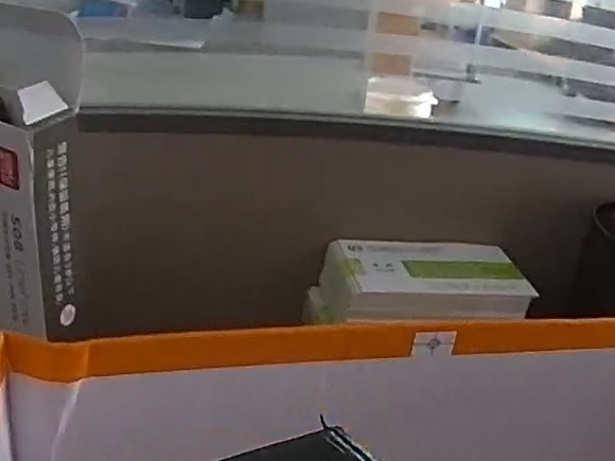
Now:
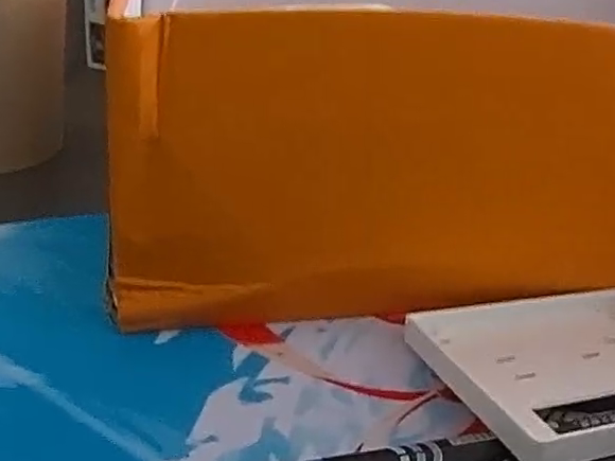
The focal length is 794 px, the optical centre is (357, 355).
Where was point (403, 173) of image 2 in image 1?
out of view
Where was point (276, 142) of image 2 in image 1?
out of view
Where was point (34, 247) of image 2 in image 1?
out of view
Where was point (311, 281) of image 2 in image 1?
out of view
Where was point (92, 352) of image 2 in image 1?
out of view
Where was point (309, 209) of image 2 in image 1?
out of view
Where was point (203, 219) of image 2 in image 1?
out of view
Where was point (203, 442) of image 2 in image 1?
out of view
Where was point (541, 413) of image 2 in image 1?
out of view
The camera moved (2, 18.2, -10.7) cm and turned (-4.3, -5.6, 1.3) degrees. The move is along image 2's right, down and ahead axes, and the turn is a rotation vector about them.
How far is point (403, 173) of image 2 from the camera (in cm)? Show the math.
Same point in image 1: out of view, so can't triangulate
Estimated depth ≈ 22.9 cm
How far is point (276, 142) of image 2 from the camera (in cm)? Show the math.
Same point in image 1: out of view, so can't triangulate
Estimated depth ≈ 21.7 cm
